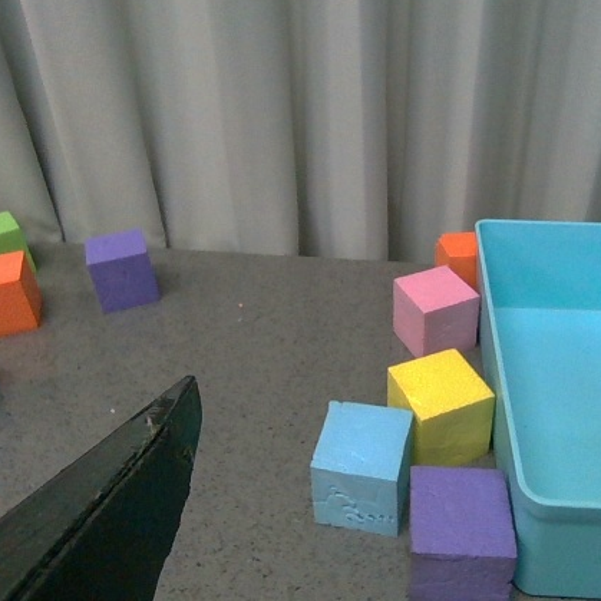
With respect to the large light blue bin near 600,313, the smooth blue block near 362,461 is positioned to the left in the frame.
toward the large light blue bin near 600,313, the camera-relative depth direction for the smooth blue block near 362,461: farther
Looking at the image, the smooth blue block near 362,461 is positioned relative to the large light blue bin near 600,313 in this vertical direction: down.
